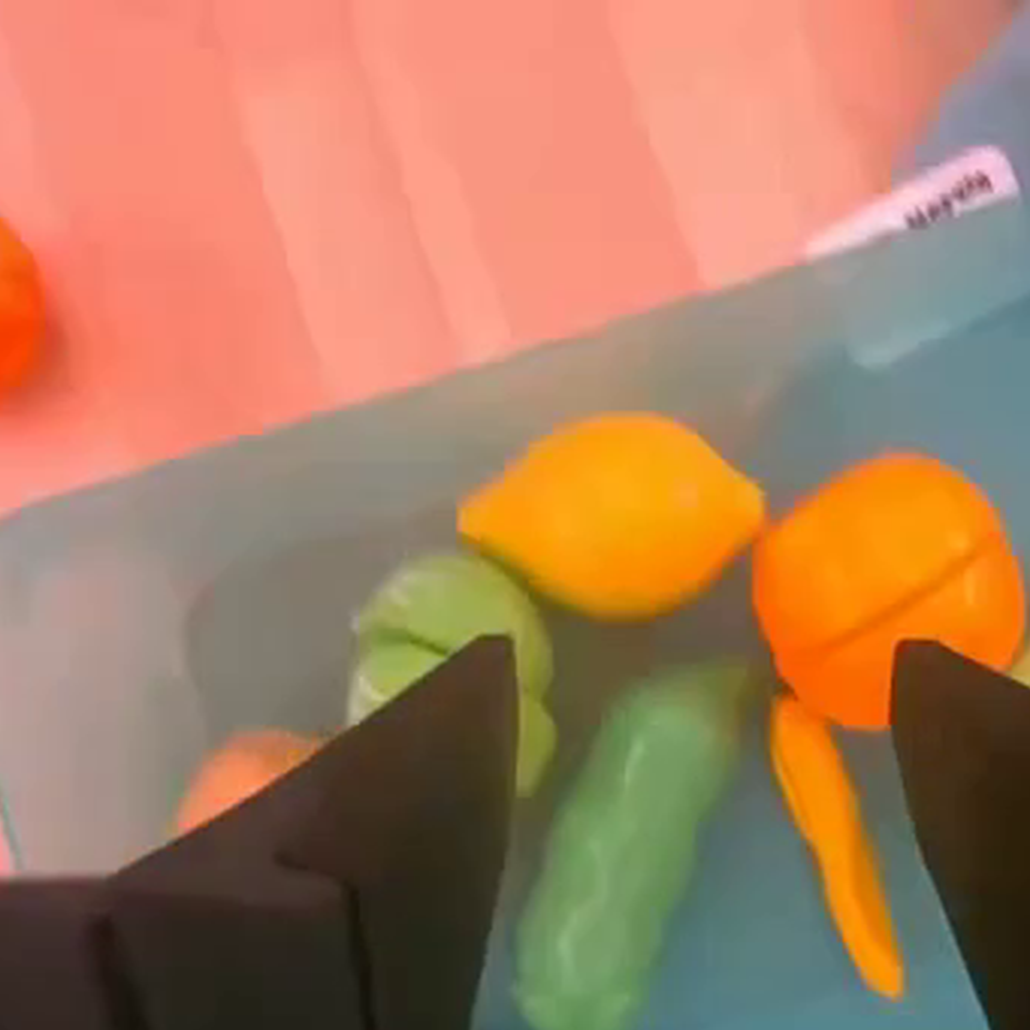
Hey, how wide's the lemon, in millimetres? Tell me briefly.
46 millimeters
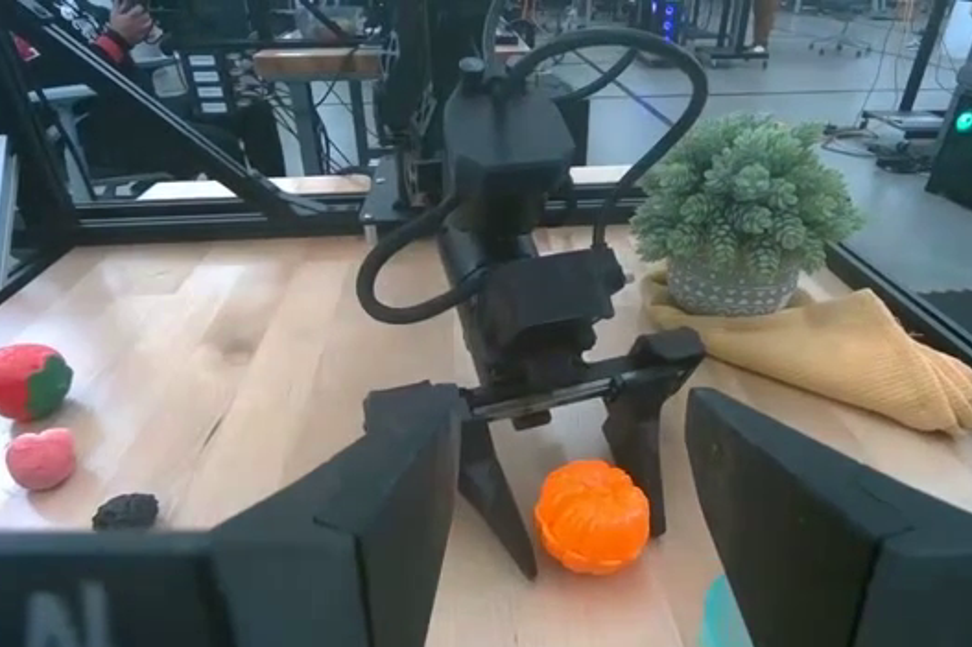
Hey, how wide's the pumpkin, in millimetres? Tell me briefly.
52 millimeters
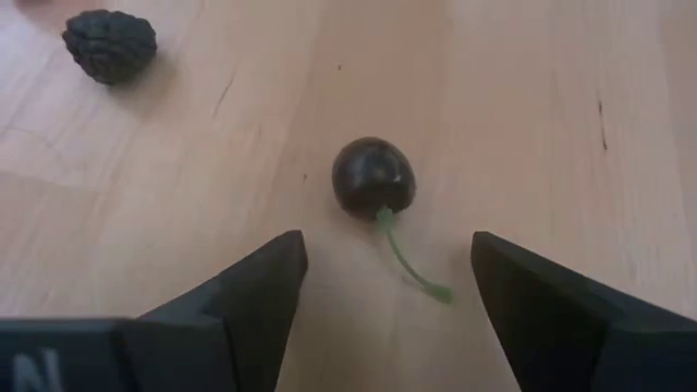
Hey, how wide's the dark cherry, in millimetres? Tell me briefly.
23 millimeters
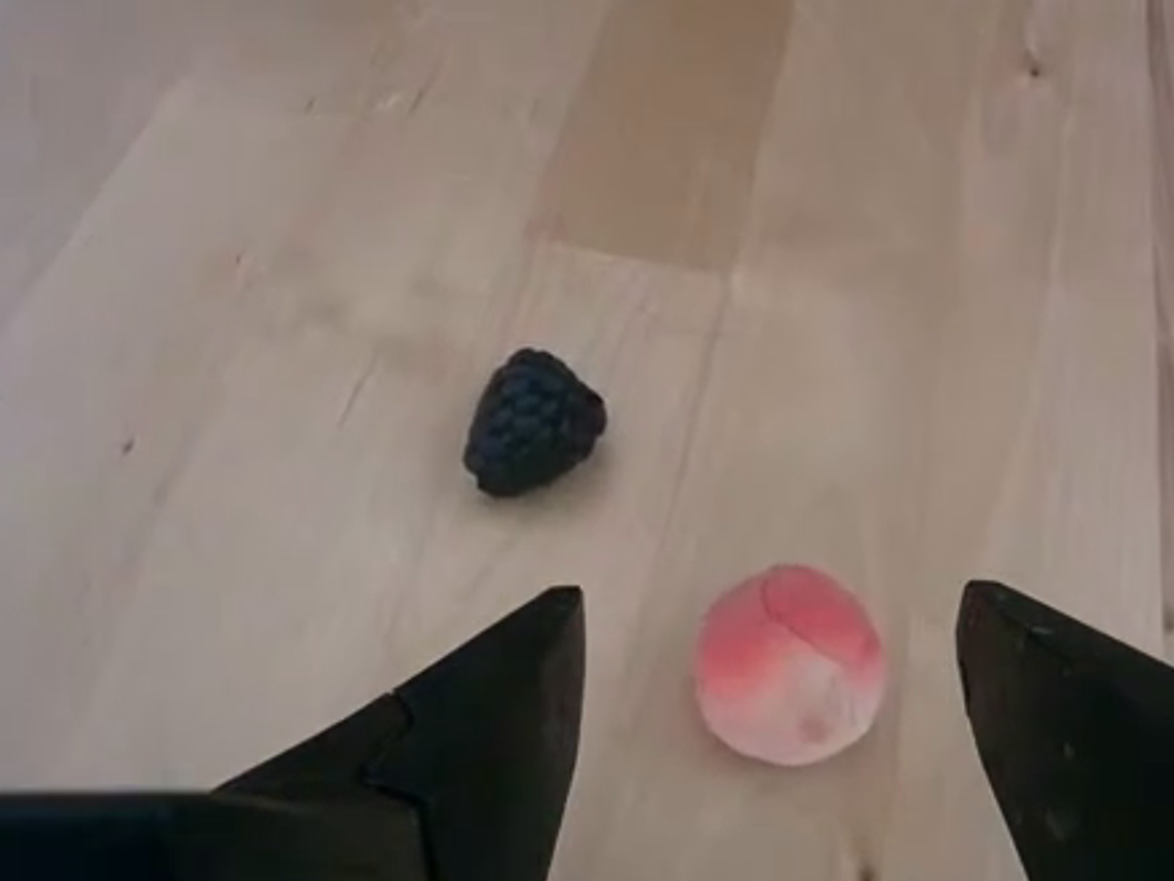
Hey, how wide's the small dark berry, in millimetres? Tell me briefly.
26 millimeters
